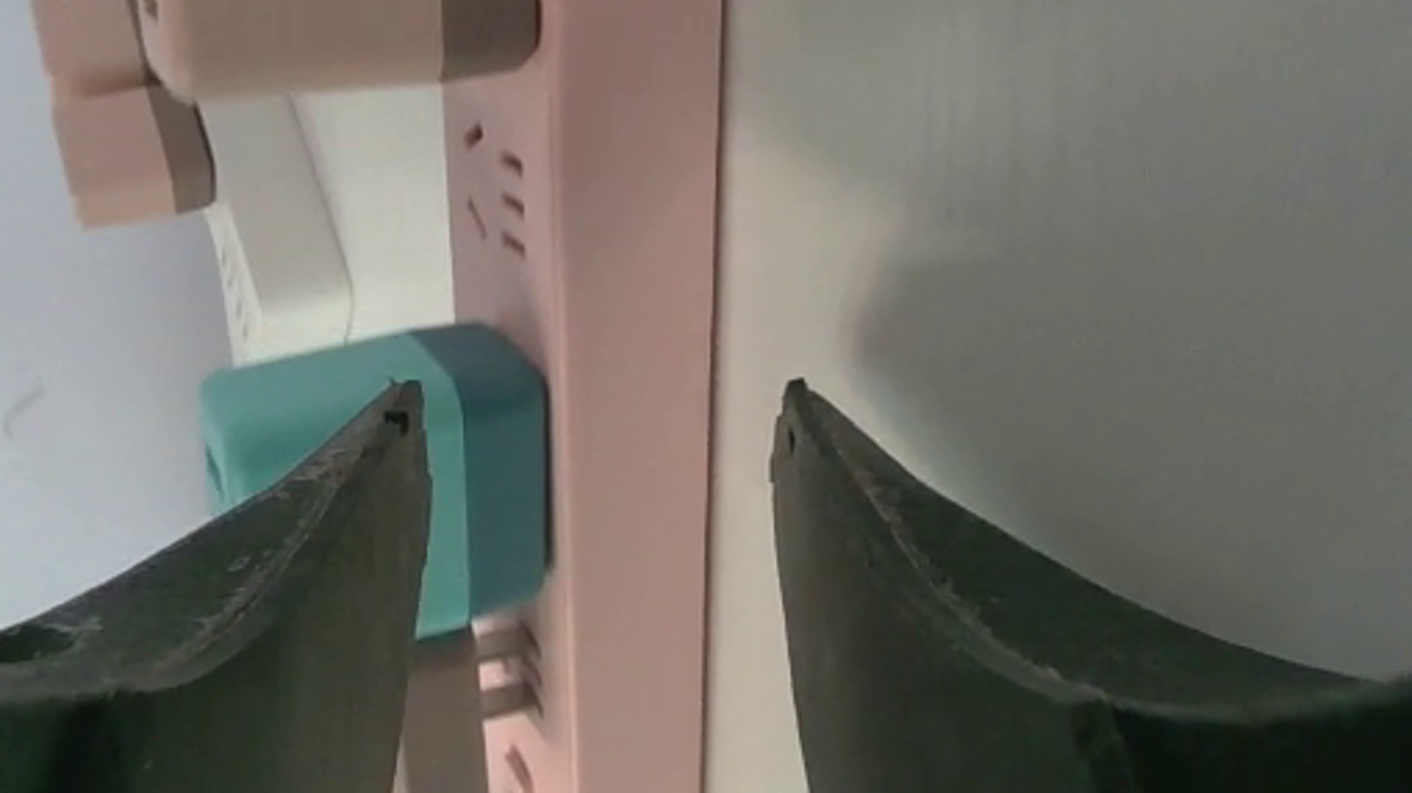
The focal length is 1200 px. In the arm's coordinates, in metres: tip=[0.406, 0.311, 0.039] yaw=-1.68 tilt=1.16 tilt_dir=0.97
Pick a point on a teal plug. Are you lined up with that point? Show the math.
Teal plug: pixel (273, 406)
Where the gripper would land if lowered straight down: (809, 350)
Offset right in the image ≈ -0.030 m
Offset up in the image ≈ -0.008 m
Image right, in the arm's axes = (cos(yaw), sin(yaw)) = (cos(-1.68), sin(-1.68)) = (-0.109, -0.994)
Image up, in the arm's axes = (-sin(yaw), cos(yaw)) = (0.994, -0.109)
Move = offset right × image right + offset up × image up = -0.030 × (-0.109, -0.994) + (-0.008) × (0.994, -0.109) = (-0.005, 0.031) m
Goal = tip + move = (0.406, 0.311) + (-0.005, 0.031) = (0.401, 0.342) m
Length of the move = √((-0.005)² + 0.031²) = 0.031 m
Lined up (within 0.02 m)? 0.031 ≥ 0.02, so no
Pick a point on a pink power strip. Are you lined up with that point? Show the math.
Pink power strip: pixel (583, 137)
Where the gripper would land if lowered straight down: (809, 350)
Offset right in the image ≈ -0.023 m
Offset up in the image ≈ 0.027 m
Image right, in the arm's axes = (cos(yaw), sin(yaw)) = (cos(-1.68), sin(-1.68)) = (-0.109, -0.994)
Image up, in the arm's axes = (-sin(yaw), cos(yaw)) = (0.994, -0.109)
Move = offset right × image right + offset up × image up = -0.023 × (-0.109, -0.994) + 0.027 × (0.994, -0.109) = (0.029, 0.020) m
Goal = tip + move = (0.406, 0.311) + (0.029, 0.020) = (0.435, 0.331) m
Length of the move = √(0.029² + 0.020²) = 0.035 m
Lined up (within 0.02 m)? 0.035 ≥ 0.02, so no
